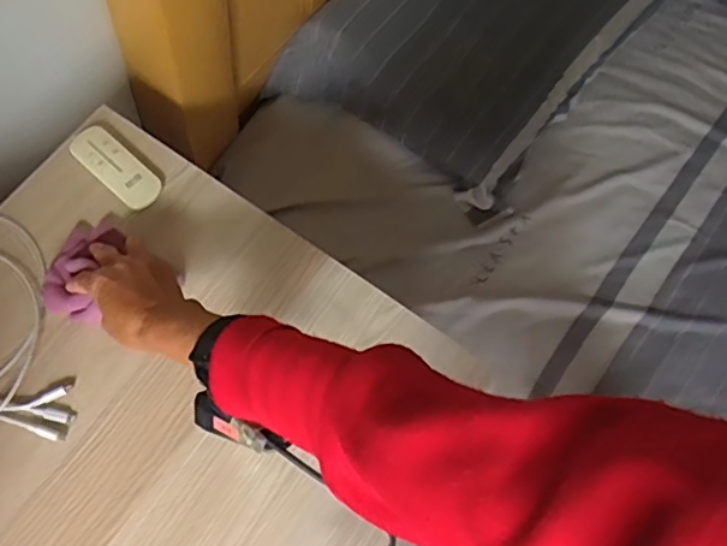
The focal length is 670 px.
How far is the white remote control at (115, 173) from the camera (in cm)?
68.3
